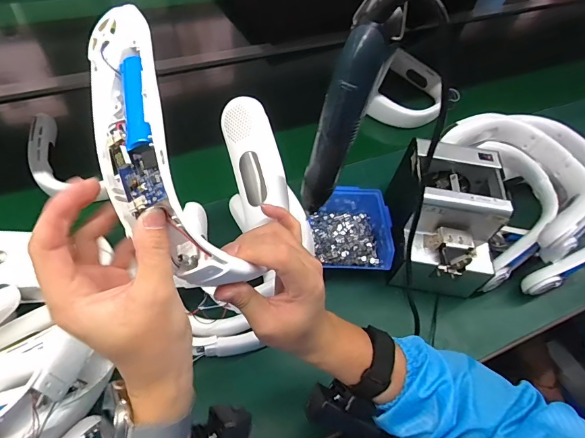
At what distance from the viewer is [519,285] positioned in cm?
60.0

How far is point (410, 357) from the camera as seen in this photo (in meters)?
0.377

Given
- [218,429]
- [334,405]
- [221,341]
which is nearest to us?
[218,429]

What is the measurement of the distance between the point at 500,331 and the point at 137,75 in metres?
0.587

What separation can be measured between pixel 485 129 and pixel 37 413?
2.403 feet

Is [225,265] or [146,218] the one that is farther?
[225,265]

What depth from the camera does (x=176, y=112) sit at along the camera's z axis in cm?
108.2

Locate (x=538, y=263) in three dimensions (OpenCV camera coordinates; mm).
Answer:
(374, 67, 595)

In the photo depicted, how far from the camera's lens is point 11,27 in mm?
1089

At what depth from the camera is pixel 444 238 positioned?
532mm

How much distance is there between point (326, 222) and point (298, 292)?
13.96 inches

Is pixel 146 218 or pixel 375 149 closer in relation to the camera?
pixel 146 218

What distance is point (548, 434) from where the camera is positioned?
0.332 metres

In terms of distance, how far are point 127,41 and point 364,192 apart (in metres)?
0.440

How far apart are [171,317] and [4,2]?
4.247 feet

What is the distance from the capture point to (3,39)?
3.598ft

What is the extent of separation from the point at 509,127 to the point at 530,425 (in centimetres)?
48.6

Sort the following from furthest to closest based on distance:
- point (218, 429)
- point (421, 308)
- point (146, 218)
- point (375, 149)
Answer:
point (375, 149)
point (421, 308)
point (218, 429)
point (146, 218)

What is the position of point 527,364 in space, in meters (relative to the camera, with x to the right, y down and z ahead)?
(0.660, 0.410, 1.101)

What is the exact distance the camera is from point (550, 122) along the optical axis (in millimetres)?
664

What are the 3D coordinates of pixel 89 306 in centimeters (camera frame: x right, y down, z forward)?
(-12.2, 5.3, 22.3)

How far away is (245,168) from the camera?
0.393m

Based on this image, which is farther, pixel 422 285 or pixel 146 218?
pixel 422 285
